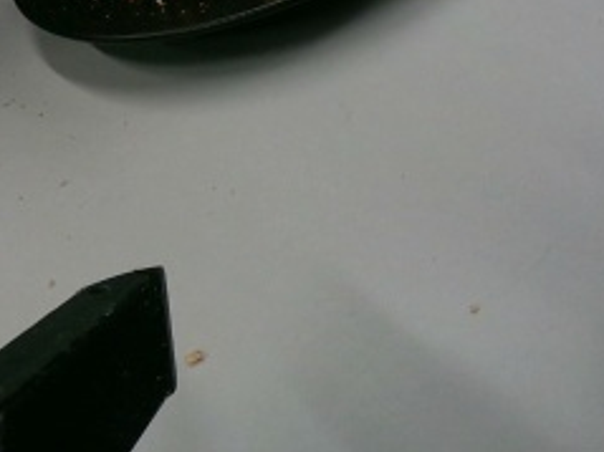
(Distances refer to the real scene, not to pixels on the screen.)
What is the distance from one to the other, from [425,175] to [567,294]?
0.05 m

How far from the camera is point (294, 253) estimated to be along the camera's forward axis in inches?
5.85

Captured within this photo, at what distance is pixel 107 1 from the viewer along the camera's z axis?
236 mm

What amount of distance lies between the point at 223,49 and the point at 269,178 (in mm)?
76

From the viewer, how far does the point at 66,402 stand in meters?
0.07

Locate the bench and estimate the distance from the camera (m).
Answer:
(559, 157), 0.139 m

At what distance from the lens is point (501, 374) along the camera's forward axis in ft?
0.37

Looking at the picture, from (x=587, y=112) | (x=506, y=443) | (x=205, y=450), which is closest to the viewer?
(x=506, y=443)

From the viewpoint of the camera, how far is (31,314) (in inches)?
6.51

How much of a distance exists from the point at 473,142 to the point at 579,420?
0.265 ft

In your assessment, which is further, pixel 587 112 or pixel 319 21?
pixel 319 21

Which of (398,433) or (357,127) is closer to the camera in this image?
(398,433)

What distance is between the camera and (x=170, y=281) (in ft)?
0.52

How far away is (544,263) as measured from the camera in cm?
12.3

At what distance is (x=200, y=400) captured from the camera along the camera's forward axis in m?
0.13

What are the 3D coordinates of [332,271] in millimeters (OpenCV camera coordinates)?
(8, 12, 141)

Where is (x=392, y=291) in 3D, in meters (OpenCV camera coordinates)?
(0.022, 0.016, 0.132)

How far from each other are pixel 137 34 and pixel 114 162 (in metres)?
0.04
